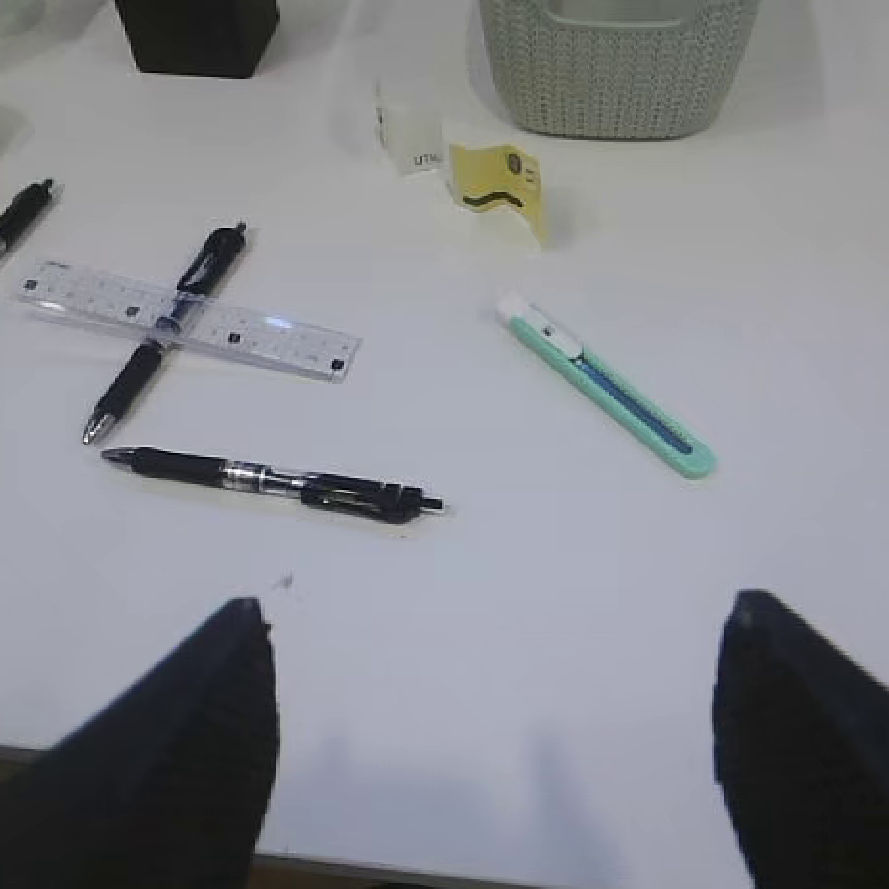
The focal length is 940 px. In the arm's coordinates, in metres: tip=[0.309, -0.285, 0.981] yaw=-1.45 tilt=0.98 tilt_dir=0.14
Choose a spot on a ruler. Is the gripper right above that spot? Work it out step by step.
Ruler: pixel (79, 296)
Where the gripper would land: (499, 855)
Gap right in the picture ≈ -0.200 m
Gap up in the picture ≈ 0.255 m
Picture right, in the arm's axes = (cos(yaw), sin(yaw)) = (cos(-1.45), sin(-1.45)) = (0.121, -0.993)
Picture up, in the arm's axes = (-sin(yaw), cos(yaw)) = (0.993, 0.121)
Move = gap right × picture right + gap up × picture up = -0.200 × (0.121, -0.993) + 0.255 × (0.993, 0.121) = (0.229, 0.229) m
Target = tip + move = (0.309, -0.285) + (0.229, 0.229) = (0.538, -0.056) m
Length of the move = √(0.229² + 0.229²) = 0.324 m
Lined up (within 0.02 m)? 0.324 ≥ 0.02, so no
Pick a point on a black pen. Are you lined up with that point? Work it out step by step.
Black pen: pixel (394, 504)
Where the gripper would land: (499, 855)
Gap right in the picture ≈ -0.041 m
Gap up in the picture ≈ 0.131 m
Picture right, in the arm's axes = (cos(yaw), sin(yaw)) = (cos(-1.45), sin(-1.45)) = (0.121, -0.993)
Picture up, in the arm's axes = (-sin(yaw), cos(yaw)) = (0.993, 0.121)
Move = gap right × picture right + gap up × picture up = -0.041 × (0.121, -0.993) + 0.131 × (0.993, 0.121) = (0.125, 0.057) m
Target = tip + move = (0.309, -0.285) + (0.125, 0.057) = (0.434, -0.228) m
Length of the move = √(0.125² + 0.057²) = 0.137 m
Lined up (within 0.02 m)? 0.137 ≥ 0.02, so no
